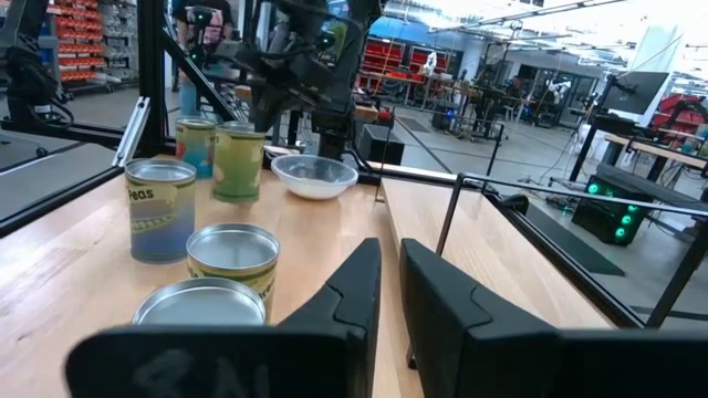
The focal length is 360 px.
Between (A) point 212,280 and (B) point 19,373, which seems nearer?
(A) point 212,280

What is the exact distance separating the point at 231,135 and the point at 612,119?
3.226 m

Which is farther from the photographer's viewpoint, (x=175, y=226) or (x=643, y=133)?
(x=643, y=133)

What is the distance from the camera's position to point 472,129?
4.329m

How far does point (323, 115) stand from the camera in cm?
70.4

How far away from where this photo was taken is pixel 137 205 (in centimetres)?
36.2

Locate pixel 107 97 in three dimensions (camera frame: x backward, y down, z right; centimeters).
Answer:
(-369.0, -105.5, -256.6)

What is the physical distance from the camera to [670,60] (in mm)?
3393

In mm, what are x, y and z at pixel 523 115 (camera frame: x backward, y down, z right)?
(-4416, -1037, 2099)

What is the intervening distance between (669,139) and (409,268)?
3.321m

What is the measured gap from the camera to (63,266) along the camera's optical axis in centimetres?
35.8

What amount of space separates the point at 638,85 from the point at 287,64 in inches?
128.92

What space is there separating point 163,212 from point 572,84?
492.8 centimetres

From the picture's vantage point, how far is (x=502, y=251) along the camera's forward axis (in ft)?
1.563

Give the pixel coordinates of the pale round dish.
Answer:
[313,175]

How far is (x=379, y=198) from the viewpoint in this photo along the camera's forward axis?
699mm

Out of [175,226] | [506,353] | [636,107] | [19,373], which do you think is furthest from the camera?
[636,107]

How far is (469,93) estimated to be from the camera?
4259mm
